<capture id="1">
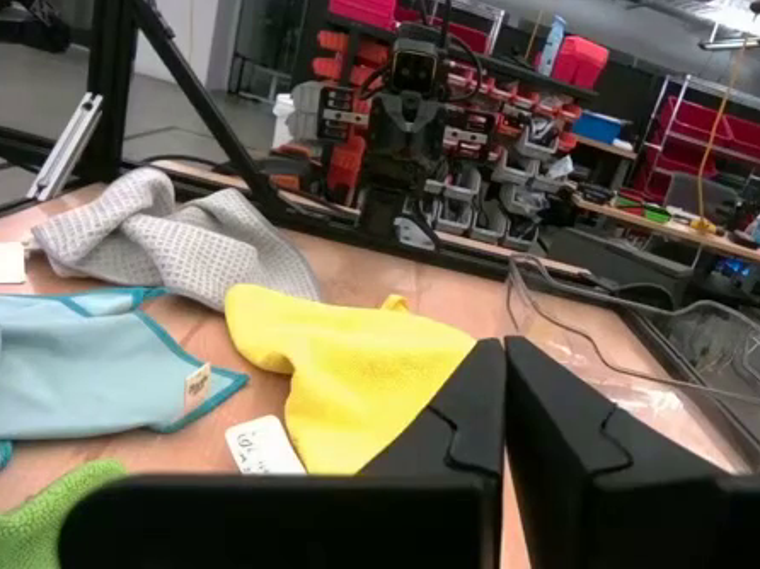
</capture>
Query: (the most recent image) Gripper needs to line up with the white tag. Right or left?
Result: left
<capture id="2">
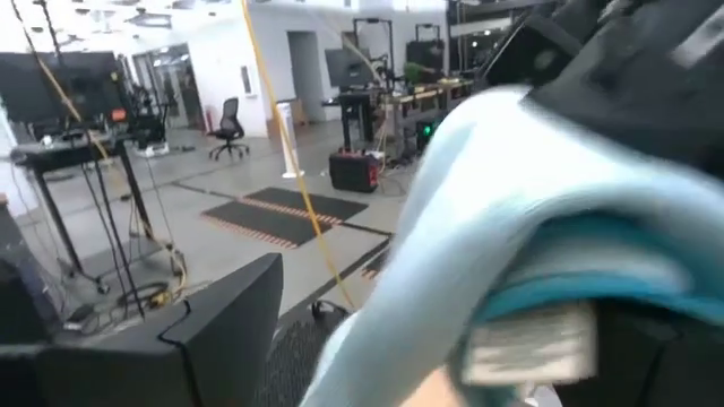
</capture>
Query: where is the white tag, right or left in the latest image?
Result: right
